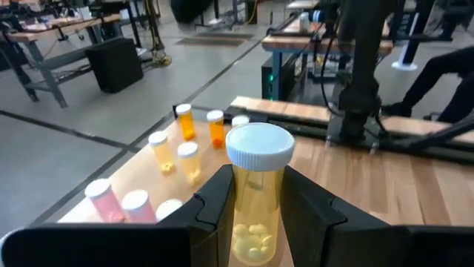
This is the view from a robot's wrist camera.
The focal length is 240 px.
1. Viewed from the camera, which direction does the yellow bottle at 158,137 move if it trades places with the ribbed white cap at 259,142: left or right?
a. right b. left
a
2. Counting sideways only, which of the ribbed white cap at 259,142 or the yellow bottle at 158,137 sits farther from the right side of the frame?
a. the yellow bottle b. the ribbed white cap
a
